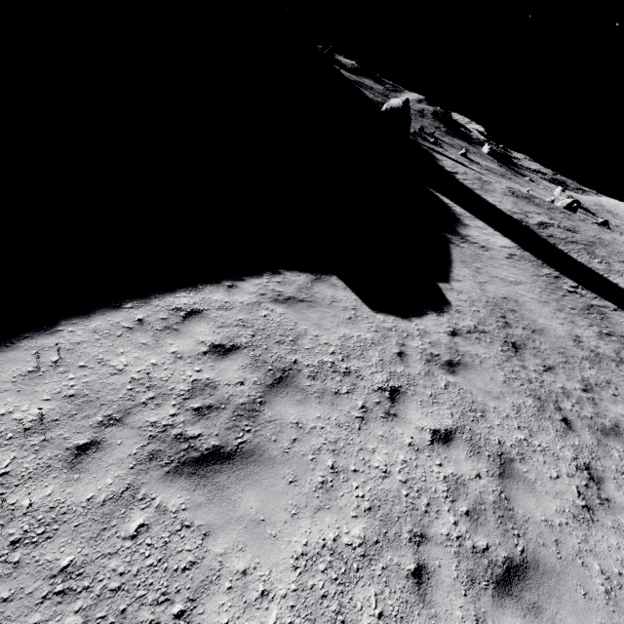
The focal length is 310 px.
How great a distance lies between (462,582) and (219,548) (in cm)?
290

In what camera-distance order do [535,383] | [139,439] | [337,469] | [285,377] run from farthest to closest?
[535,383] → [285,377] → [337,469] → [139,439]

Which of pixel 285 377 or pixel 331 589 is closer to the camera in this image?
pixel 331 589

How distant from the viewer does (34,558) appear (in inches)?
110

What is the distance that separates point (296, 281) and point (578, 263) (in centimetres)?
2048

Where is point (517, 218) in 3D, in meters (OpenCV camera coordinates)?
(15.44, -7.00, 23.47)

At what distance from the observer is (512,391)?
24.4ft

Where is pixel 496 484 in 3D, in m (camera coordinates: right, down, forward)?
(2.99, 2.79, 5.05)

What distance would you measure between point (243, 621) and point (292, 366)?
3366mm

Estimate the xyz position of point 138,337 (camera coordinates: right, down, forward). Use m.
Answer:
(-2.82, 0.42, 5.08)

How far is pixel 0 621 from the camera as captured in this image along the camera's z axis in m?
2.46

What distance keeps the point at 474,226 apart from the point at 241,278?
17.7m

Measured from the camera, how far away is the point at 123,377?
14.6 feet

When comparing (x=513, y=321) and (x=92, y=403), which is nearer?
(x=92, y=403)

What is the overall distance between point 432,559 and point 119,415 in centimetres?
429

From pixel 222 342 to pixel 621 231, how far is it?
8921cm

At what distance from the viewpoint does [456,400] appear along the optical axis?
6.45 metres

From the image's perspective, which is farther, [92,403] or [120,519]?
[92,403]

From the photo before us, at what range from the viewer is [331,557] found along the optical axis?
3510 mm

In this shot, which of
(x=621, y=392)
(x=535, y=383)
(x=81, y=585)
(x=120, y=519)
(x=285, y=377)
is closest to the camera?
(x=81, y=585)

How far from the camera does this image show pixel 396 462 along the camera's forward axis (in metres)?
4.75

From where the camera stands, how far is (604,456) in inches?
259

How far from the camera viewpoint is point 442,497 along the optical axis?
4527mm
